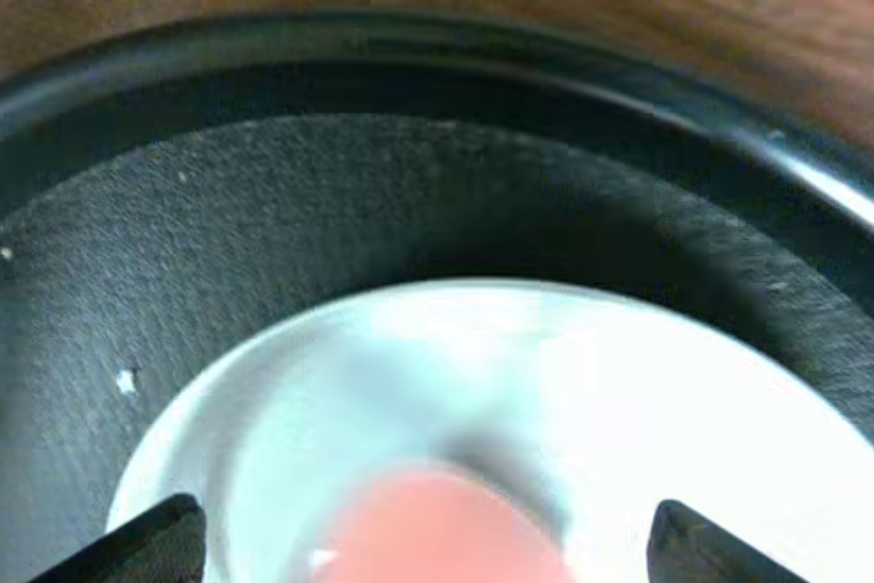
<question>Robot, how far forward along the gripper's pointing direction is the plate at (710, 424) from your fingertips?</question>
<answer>Around 2.8 centimeters</answer>
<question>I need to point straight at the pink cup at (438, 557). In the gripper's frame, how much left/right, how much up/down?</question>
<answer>Right 0.4 centimeters / down 4.4 centimeters</answer>
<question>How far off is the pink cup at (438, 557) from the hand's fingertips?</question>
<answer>Around 5.7 centimeters</answer>
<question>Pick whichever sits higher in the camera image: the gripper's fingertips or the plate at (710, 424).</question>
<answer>The plate at (710, 424)</answer>
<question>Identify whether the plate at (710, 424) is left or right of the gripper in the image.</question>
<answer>Right</answer>
